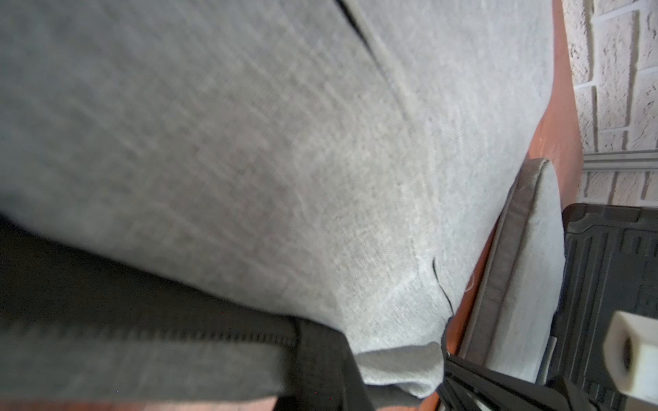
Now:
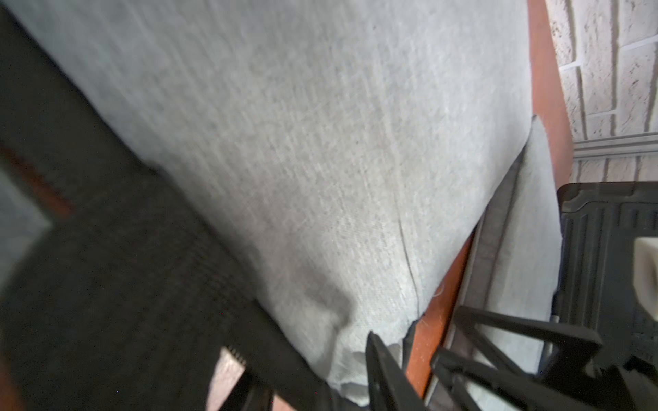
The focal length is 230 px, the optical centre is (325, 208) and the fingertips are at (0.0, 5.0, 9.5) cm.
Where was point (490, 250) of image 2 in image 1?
[498, 293]
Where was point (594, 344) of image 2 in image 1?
out of view
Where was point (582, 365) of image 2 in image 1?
out of view
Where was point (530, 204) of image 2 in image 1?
[537, 249]
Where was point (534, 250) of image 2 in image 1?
[537, 288]
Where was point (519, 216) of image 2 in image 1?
[526, 262]
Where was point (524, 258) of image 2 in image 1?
[528, 298]
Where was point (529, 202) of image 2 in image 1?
[537, 247]
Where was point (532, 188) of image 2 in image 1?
[540, 234]
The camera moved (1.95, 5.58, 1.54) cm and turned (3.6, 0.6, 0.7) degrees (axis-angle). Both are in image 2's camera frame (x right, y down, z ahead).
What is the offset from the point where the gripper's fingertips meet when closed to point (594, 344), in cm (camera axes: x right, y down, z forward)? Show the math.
Match in image 1: out of view, so can't triangulate
Depth: about 11.6 cm
Right of the camera: about 13.6 cm
Down from the camera: about 6.4 cm
Offset = (right, down, depth) - fingertips = (13.6, 6.4, 11.6) - (0.0, 5.0, 9.5) = (13.6, 1.4, 2.1) cm
Would closing now pinch that exact spot? no
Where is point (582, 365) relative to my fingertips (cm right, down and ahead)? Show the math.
Match in image 1: out of view, so can't triangulate
Depth: about 11.9 cm
Right of the camera: about 13.4 cm
Down from the camera: about 7.6 cm
Offset = (right, down, depth) - fingertips = (13.4, 7.6, 11.9) - (0.0, 5.0, 9.5) = (13.4, 2.6, 2.4) cm
Would closing now pinch that exact spot? no
